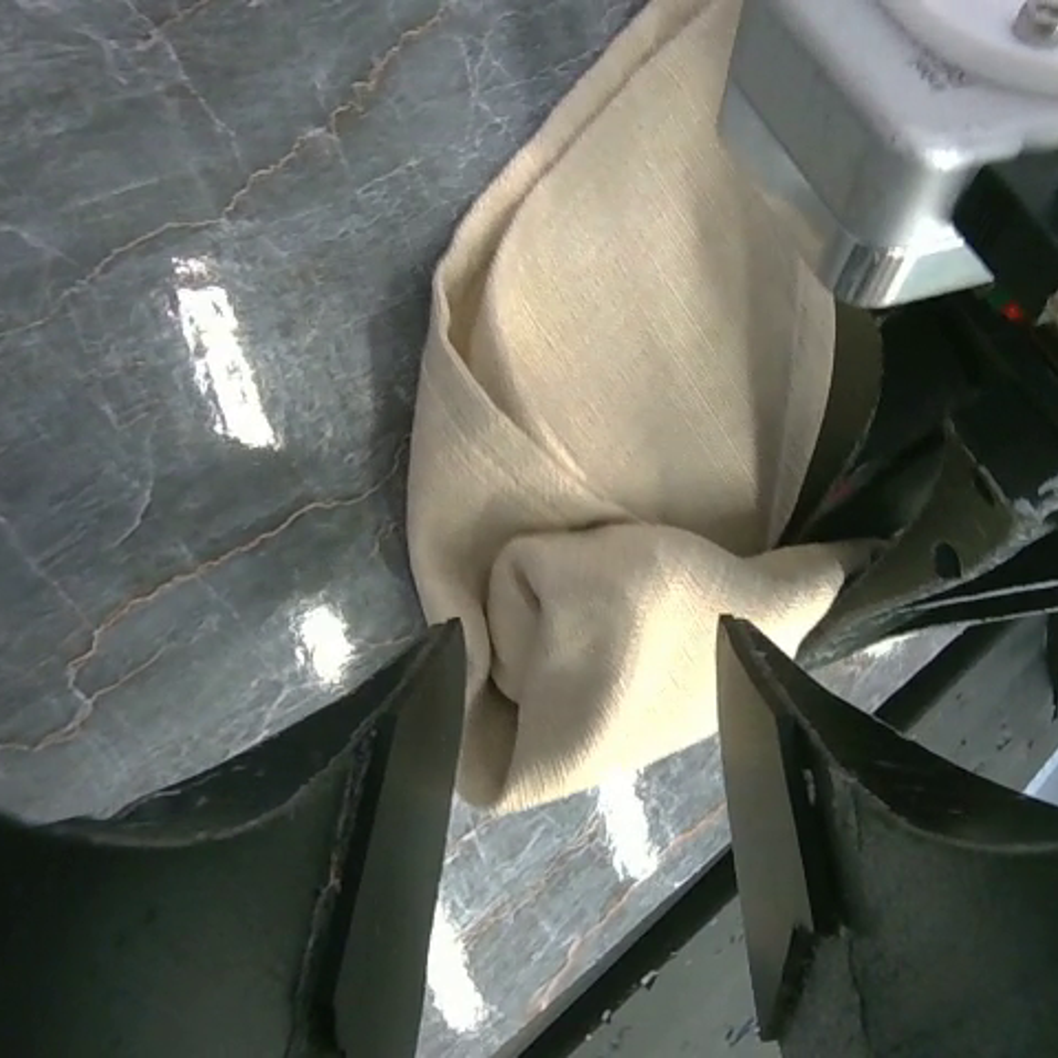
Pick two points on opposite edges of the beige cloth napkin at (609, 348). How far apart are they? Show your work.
Real size ≈ 13.8 cm
Edges: (573, 90), (667, 751)
Size in the image = √((667 − 573)² + (751 − 90)²) = 668 px
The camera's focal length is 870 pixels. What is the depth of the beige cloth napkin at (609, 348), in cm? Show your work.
Distance = focal length × real size / size in the image = 870 × 13.8 / 668 = 18.0 cm
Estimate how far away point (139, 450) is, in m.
0.135
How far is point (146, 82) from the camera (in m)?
0.124
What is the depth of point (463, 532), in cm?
17.2
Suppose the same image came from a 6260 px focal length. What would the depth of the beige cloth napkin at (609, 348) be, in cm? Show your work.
Distance = focal length × real size / size in the image = 6260 × 13.8 / 668 = 129.3 cm
